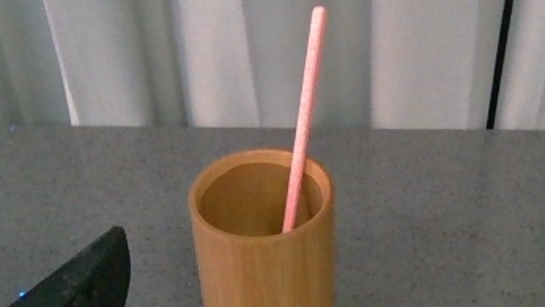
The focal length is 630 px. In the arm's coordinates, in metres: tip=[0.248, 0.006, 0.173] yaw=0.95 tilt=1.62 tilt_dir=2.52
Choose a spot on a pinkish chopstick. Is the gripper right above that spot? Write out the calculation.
Pinkish chopstick: at (304, 115)
Going straight down, the gripper lands: below the picture
Error right in the picture: about -0.022 m
Error up in the picture: about 0.246 m
Picture right, in the arm's axes = (cos(yaw), sin(yaw)) = (cos(0.95), sin(0.95)) = (0.582, 0.813)
Picture up, in the arm's axes = (-sin(yaw), cos(yaw)) = (-0.813, 0.582)
Move = error right * picture right + error up * picture up = -0.022 * (0.582, 0.813) + 0.246 * (-0.813, 0.582) = (-0.213, 0.125) m
Goal = tip + move = (0.248, 0.006) + (-0.213, 0.125) = (0.035, 0.131) m
Distance to move = sqrt((-0.213)^2 + 0.125^2) = 0.247 m
Lined up (within 0.02 m)? 0.247 >= 0.02, so no
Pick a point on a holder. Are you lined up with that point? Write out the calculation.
Holder: at (263, 274)
Going straight down, the gripper lands: below the picture
Error right in the picture: about -0.044 m
Error up in the picture: about 0.174 m
Picture right, in the arm's axes = (cos(yaw), sin(yaw)) = (cos(0.95), sin(0.95)) = (0.582, 0.813)
Picture up, in the arm's axes = (-sin(yaw), cos(yaw)) = (-0.813, 0.582)
Move = error right * picture right + error up * picture up = -0.044 * (0.582, 0.813) + 0.174 * (-0.813, 0.582) = (-0.167, 0.065) m
Goal = tip + move = (0.248, 0.006) + (-0.167, 0.065) = (0.081, 0.071) m
Distance to move = sqrt((-0.167)^2 + 0.065^2) = 0.179 m
Lined up (within 0.02 m)? 0.179 >= 0.02, so no
